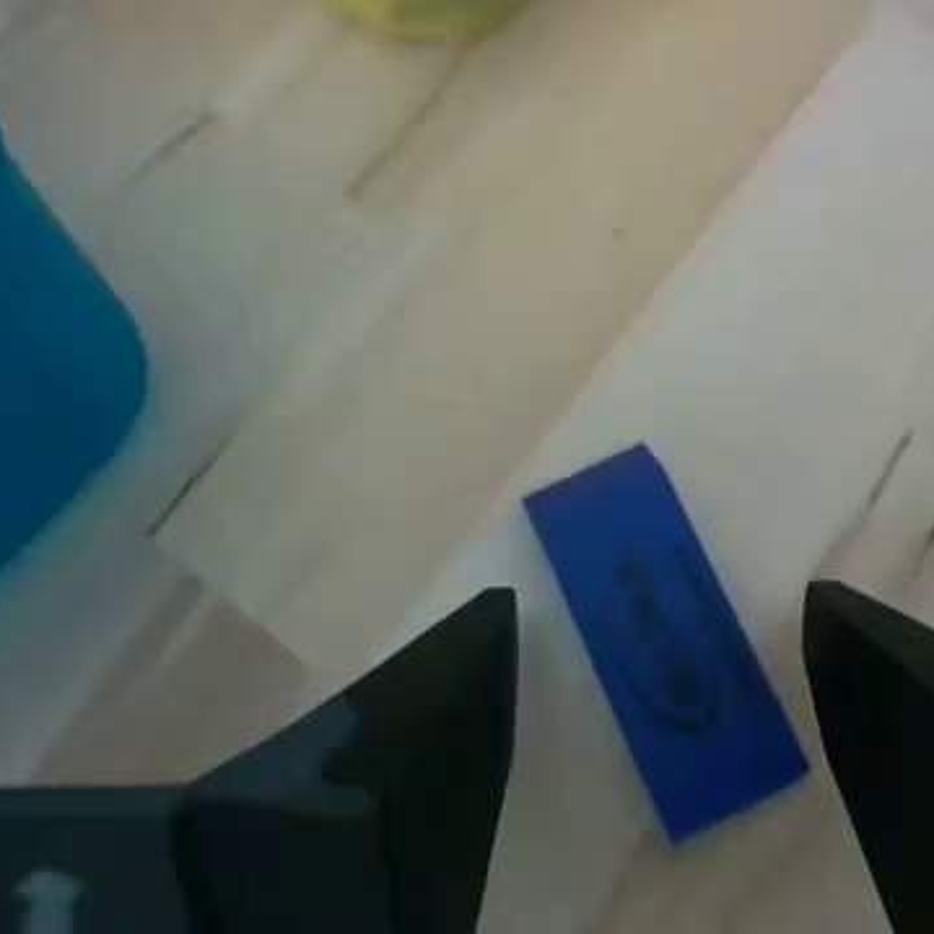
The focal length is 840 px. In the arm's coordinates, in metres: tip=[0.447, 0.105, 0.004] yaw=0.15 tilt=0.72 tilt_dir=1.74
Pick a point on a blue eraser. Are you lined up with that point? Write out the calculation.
Blue eraser: at (668, 644)
Where the gripper would land, going straight down: (655, 626)
Offset right in the image ≈ 0.002 m
Offset up in the image ≈ -0.003 m
Image right, in the arm's axes = (cos(yaw), sin(yaw)) = (cos(0.15), sin(0.15)) = (0.989, 0.149)
Image up, in the arm's axes = (-sin(yaw), cos(yaw)) = (-0.149, 0.989)
Move = offset right × image right + offset up × image up = 0.002 × (0.989, 0.149) + (-0.003) × (-0.149, 0.989) = (0.002, -0.003) m
New position = tip + move = (0.447, 0.105) + (0.002, -0.003) = (0.449, 0.102) m
Length of the move = √(0.002² + (-0.003)²) = 0.004 m
Lined up (within 0.02 m)? 0.004 < 0.02, so yes
